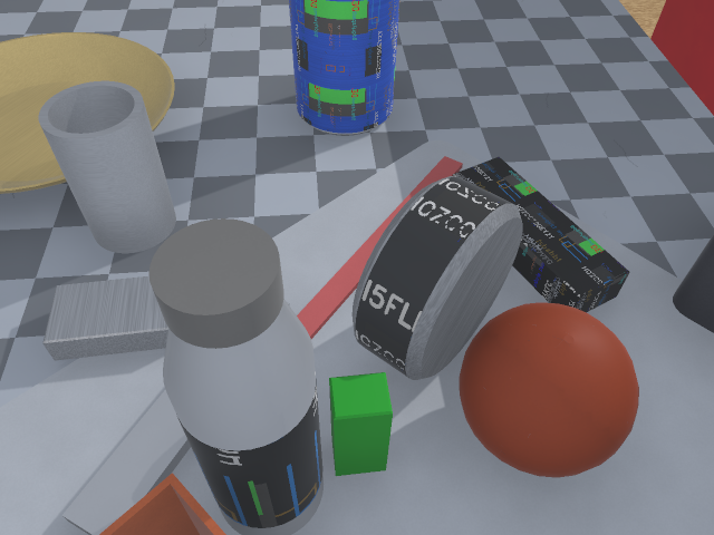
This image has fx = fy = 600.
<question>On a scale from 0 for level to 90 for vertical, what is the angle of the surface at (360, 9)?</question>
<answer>90 degrees</answer>
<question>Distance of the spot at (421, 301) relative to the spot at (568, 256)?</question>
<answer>0.12 m</answer>
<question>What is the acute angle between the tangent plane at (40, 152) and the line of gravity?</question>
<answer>90 degrees</answer>
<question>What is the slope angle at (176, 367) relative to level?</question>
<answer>73 degrees</answer>
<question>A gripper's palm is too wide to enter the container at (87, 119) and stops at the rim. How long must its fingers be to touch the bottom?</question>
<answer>0.07 m</answer>
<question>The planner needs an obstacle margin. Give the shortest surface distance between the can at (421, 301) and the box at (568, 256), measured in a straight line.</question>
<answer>0.02 m</answer>
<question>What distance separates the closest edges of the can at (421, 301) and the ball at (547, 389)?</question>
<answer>0.01 m</answer>
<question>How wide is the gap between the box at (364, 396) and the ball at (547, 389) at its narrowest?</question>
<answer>0.03 m</answer>
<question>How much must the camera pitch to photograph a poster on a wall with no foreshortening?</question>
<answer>49 degrees</answer>
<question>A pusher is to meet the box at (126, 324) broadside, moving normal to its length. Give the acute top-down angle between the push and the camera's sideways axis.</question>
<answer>81 degrees</answer>
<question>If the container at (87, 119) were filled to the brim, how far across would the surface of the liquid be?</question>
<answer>0.04 m</answer>
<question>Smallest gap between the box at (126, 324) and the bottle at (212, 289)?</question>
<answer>0.06 m</answer>
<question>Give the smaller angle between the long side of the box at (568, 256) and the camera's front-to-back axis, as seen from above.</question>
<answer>30 degrees</answer>
